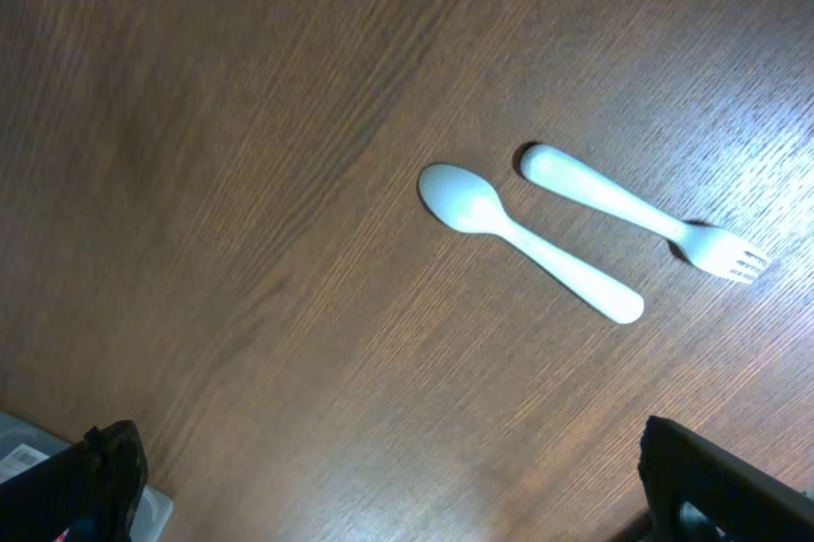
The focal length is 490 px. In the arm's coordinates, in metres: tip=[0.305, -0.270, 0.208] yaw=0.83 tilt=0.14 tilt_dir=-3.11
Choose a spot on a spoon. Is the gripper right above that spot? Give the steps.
Spoon: at (460, 196)
Where the gripper would land: (416, 213)
Error right in the picture ~ 0.026 m
Error up in the picture ~ 0.013 m
Picture right, in the arm's axes = (cos(yaw), sin(yaw)) = (cos(0.83), sin(0.83)) = (0.675, 0.738)
Picture up, in the arm's axes = (-sin(yaw), cos(yaw)) = (-0.738, 0.675)
Move = error right * picture right + error up * picture up = 0.026 * (0.675, 0.738) + 0.013 * (-0.738, 0.675) = (0.008, 0.028) m
Target = tip + move = (0.305, -0.270) + (0.008, 0.028) = (0.313, -0.242) m
Distance to move = sqrt(0.008**2 + 0.028**2) = 0.029 m
Lined up (within 0.02 m)? 0.029 >= 0.02, so no
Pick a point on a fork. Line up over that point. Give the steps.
Fork: at (718, 250)
Where the gripper would land: (416, 213)
Error right in the picture ~ 0.173 m
Error up in the picture ~ -0.014 m
Picture right, in the arm's axes = (cos(yaw), sin(yaw)) = (cos(0.83), sin(0.83)) = (0.675, 0.738)
Picture up, in the arm's axes = (-sin(yaw), cos(yaw)) = (-0.738, 0.675)
Move = error right * picture right + error up * picture up = 0.173 * (0.675, 0.738) + (-0.014) * (-0.738, 0.675) = (0.127, 0.118) m
Target = tip + move = (0.305, -0.270) + (0.127, 0.118) = (0.432, -0.152) m
Distance to move = sqrt(0.127**2 + 0.118**2) = 0.173 m
Lined up already (within 0.02 m)? 0.173 >= 0.02, so no
